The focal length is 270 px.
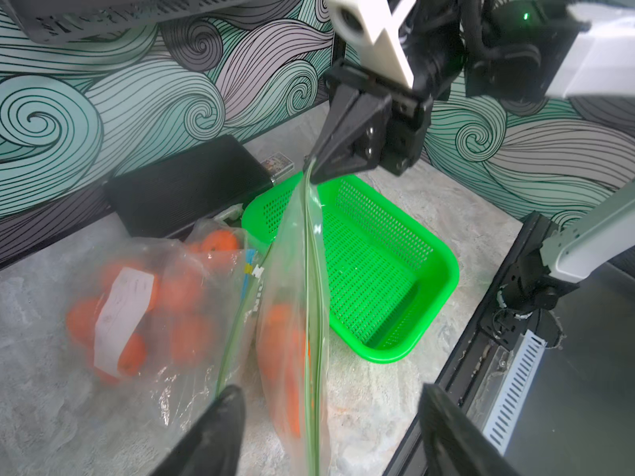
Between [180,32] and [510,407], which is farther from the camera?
[180,32]

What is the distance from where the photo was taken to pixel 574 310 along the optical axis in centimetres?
53.5

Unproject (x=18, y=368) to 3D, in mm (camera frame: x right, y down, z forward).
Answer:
(-466, 191, 439)

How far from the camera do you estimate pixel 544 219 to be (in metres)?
0.67

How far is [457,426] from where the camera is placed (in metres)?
0.07

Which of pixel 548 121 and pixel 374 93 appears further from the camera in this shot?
pixel 548 121

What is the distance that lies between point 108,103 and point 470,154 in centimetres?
84.5

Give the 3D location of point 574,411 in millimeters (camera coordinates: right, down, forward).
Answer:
(446, 281, 432)

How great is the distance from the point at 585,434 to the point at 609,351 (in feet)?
0.58

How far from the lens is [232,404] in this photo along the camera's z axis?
8.5 cm

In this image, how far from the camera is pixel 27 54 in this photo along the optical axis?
0.43 m

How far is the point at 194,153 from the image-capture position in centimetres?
63.8

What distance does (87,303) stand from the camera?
16.99 inches

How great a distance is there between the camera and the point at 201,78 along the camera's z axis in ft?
2.03

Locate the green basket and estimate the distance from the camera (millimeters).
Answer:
(445, 254), 481 millimeters

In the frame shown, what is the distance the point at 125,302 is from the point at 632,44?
1.943 feet

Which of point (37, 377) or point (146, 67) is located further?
point (146, 67)

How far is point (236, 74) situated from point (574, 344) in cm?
92.3

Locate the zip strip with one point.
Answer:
[312,288]
